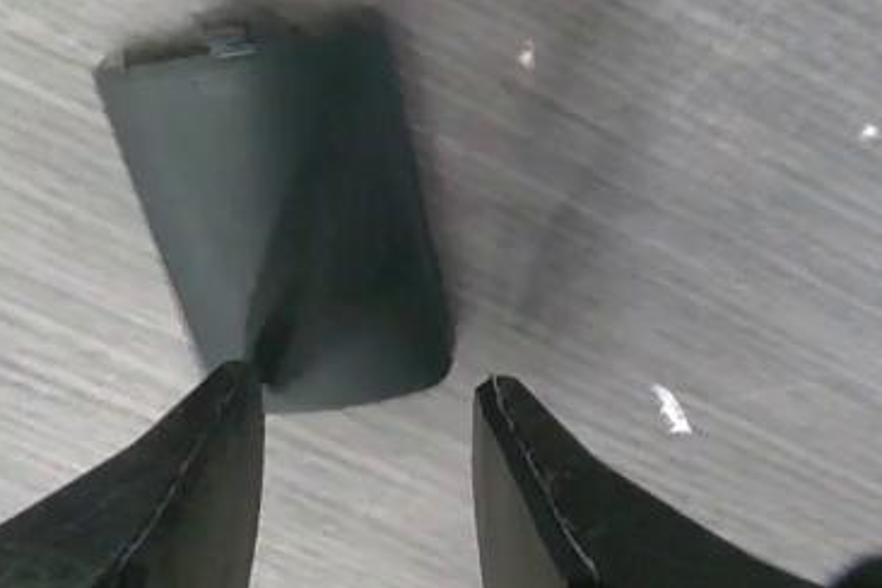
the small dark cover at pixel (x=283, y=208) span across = 1.5 inches.
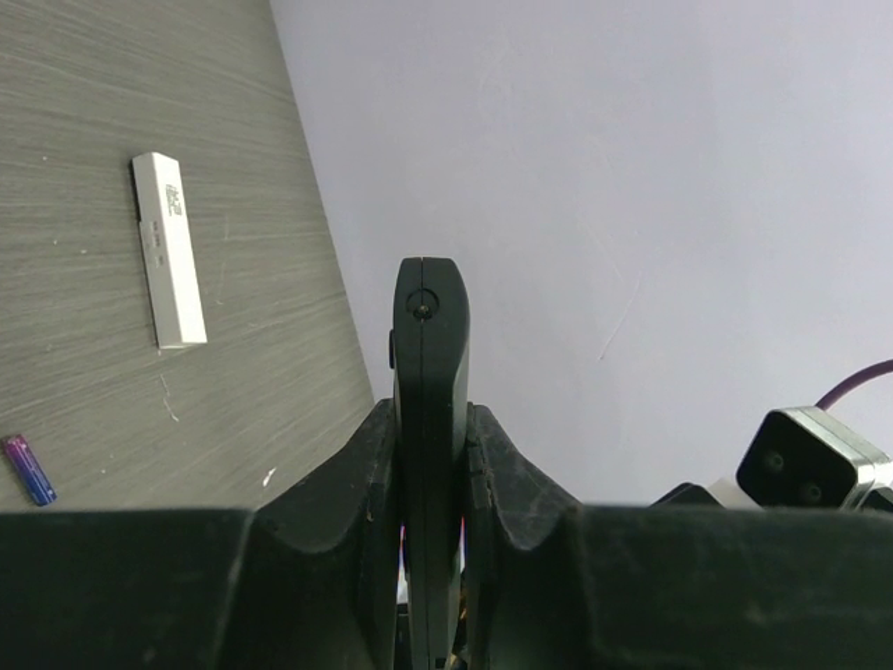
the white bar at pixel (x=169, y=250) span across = 1.4 inches.
